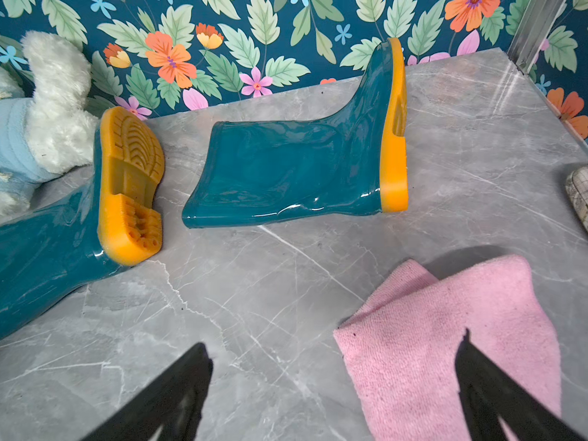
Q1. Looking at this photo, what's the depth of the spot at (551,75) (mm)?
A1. About 353mm

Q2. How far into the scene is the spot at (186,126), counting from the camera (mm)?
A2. About 460mm

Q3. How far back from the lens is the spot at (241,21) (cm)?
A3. About 38.3cm

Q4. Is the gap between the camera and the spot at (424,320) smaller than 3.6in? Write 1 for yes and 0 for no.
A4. 0

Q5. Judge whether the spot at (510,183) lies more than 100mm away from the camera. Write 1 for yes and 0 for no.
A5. 1

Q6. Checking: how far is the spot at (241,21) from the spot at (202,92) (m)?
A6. About 0.140m

